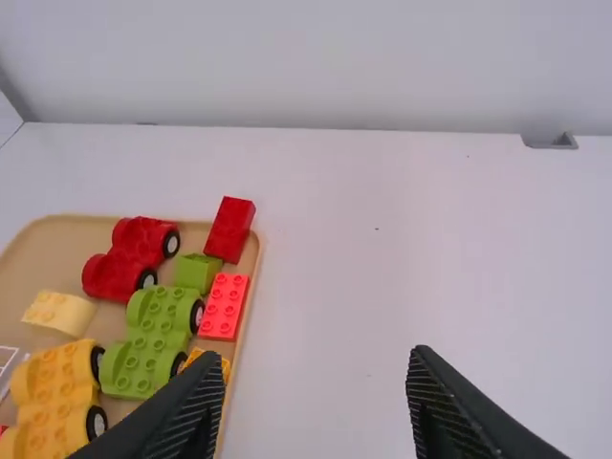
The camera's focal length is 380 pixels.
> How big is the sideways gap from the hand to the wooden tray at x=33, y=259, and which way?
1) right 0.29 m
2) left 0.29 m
2
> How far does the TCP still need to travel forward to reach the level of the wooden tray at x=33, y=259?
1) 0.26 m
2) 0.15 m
1
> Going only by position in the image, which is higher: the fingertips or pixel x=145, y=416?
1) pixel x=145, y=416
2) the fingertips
2
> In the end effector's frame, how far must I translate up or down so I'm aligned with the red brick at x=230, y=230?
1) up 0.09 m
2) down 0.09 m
2
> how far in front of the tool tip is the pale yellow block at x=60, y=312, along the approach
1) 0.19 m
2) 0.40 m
1
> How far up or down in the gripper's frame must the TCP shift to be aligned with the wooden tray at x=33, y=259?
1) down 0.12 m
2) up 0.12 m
1
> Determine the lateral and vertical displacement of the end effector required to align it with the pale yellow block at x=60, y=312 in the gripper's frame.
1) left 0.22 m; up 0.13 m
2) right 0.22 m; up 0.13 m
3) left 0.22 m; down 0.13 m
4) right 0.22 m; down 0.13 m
3
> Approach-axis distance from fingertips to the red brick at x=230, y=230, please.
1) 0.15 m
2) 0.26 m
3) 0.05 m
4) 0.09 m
2
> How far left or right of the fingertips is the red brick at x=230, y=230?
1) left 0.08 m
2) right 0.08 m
1
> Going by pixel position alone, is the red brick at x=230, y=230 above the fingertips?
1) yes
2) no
1
